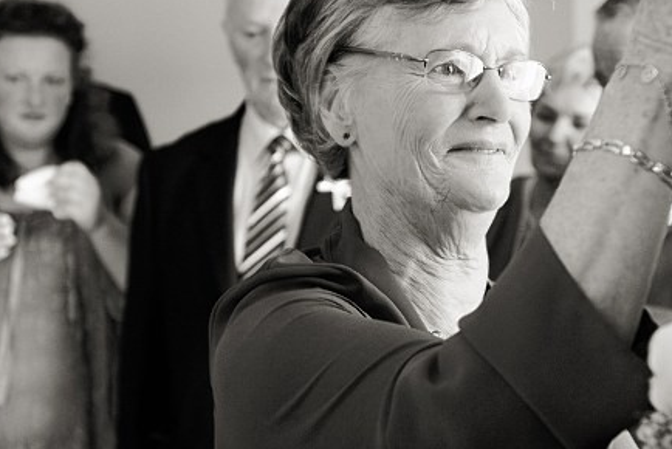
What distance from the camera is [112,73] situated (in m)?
4.67

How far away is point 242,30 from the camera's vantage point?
10.7 feet

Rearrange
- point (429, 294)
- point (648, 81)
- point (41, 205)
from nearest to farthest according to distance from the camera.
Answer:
point (648, 81) < point (429, 294) < point (41, 205)

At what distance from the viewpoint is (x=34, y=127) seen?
11.2 ft

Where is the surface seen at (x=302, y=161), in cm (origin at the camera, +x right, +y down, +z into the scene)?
(-8, -16, 316)

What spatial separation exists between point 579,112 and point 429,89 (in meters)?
2.17

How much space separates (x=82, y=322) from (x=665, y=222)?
2796 mm

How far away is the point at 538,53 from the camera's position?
228 inches

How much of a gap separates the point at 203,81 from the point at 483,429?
4170 millimetres

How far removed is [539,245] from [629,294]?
7 cm

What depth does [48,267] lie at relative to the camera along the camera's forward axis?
3.37m

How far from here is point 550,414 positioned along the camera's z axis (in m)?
0.77

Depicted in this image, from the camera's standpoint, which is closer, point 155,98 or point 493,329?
point 493,329

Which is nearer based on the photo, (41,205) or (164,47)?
(41,205)

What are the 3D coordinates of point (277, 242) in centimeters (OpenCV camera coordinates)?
(-14, 4, 305)

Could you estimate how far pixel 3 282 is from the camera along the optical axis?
3352 mm

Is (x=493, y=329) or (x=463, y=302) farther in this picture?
(x=463, y=302)

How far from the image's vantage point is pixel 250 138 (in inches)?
127

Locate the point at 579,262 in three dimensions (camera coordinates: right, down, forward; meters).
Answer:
(0.16, 0.02, 0.78)

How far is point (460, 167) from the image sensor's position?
123cm

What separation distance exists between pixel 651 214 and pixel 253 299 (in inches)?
19.2

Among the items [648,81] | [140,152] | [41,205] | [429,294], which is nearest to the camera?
[648,81]

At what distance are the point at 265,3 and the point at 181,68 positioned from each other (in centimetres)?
164
